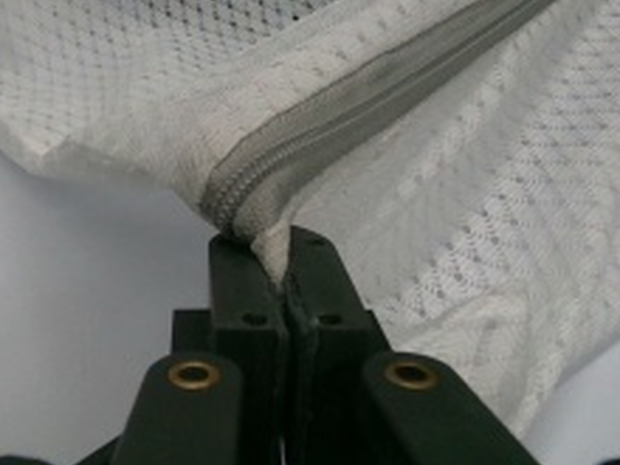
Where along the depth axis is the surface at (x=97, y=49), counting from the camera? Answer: roughly 20.7 centimetres
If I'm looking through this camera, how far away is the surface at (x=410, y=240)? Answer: roughly 17.2 centimetres
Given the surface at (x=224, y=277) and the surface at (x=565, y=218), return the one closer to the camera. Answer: the surface at (x=224, y=277)
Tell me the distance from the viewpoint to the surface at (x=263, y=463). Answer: roughly 7.9 centimetres
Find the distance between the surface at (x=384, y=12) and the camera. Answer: roughly 12.8 centimetres
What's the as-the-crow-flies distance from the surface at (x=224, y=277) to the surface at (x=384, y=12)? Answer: roughly 6.8 centimetres
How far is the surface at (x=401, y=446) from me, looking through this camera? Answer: roughly 6.3 centimetres
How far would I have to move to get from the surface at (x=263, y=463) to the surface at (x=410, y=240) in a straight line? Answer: roughly 10.2 centimetres
